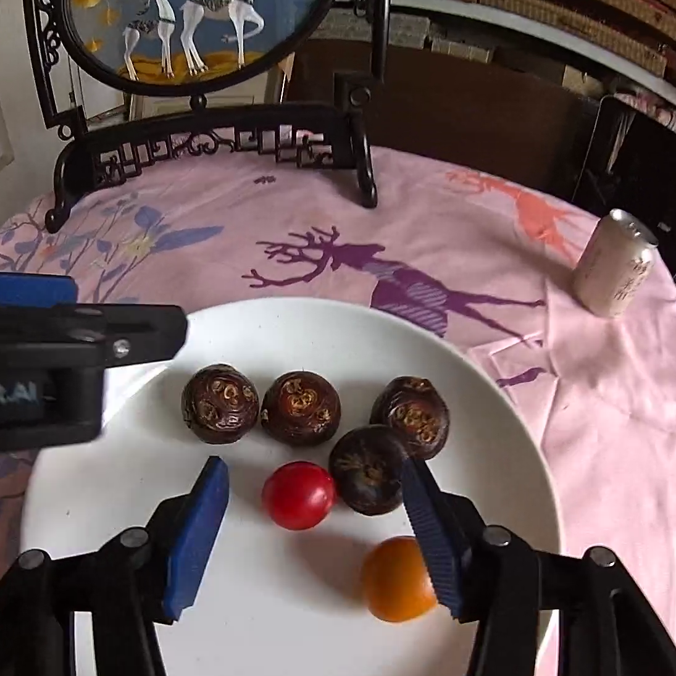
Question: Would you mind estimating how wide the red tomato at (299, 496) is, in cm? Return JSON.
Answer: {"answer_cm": 3.1}

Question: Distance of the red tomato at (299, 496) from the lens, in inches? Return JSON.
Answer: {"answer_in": 5.8}

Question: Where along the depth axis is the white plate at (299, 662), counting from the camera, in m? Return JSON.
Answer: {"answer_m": 0.128}

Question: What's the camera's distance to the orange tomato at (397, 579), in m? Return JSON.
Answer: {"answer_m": 0.127}

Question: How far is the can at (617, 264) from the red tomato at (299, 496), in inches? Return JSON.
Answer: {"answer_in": 12.1}

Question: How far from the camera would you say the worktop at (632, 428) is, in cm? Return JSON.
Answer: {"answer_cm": 19.9}

